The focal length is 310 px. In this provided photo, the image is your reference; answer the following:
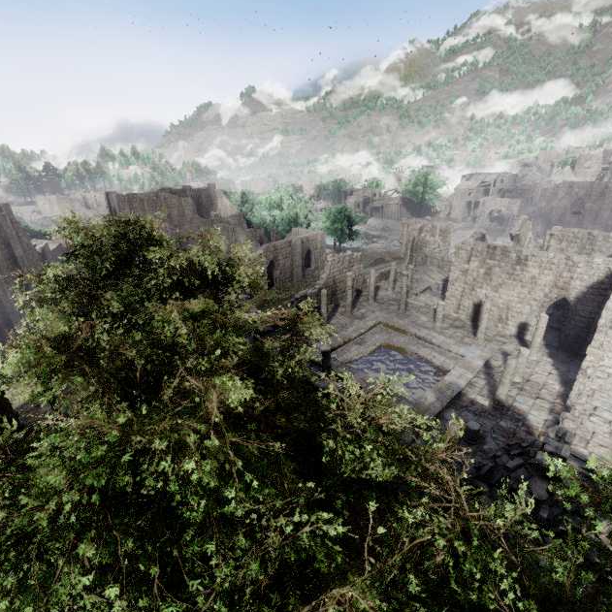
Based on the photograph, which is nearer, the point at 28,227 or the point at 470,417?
the point at 470,417

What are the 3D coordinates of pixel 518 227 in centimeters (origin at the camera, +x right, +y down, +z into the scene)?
(2318, -859, 3383)

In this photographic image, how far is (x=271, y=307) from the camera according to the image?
35.5 metres

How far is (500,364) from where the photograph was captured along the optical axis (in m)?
21.5

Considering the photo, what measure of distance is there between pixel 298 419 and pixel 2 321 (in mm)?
33289

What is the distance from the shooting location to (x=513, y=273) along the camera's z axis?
23.8 m

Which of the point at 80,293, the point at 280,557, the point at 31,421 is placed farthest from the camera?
the point at 31,421

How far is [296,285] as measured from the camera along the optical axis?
4178 cm

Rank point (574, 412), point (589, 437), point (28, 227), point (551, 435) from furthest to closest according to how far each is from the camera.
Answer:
1. point (28, 227)
2. point (574, 412)
3. point (589, 437)
4. point (551, 435)

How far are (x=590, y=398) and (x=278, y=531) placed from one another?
73.6 feet

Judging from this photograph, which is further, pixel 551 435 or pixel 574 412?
pixel 574 412

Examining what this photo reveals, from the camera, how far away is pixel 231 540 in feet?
14.3

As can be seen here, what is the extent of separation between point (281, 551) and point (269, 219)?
6061cm

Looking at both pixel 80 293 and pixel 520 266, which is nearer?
pixel 80 293

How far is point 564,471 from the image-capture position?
11.8ft

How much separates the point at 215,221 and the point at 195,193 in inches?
421

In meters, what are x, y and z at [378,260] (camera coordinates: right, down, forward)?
(11.49, -7.23, 49.03)

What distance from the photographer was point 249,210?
72287 millimetres

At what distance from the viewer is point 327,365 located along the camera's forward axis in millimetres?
16958

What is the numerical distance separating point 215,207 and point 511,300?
54247 millimetres

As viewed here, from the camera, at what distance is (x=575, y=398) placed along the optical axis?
17599 mm

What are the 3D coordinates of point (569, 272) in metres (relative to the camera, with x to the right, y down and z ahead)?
(18.14, -2.34, 21.31)

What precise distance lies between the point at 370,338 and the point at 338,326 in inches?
122
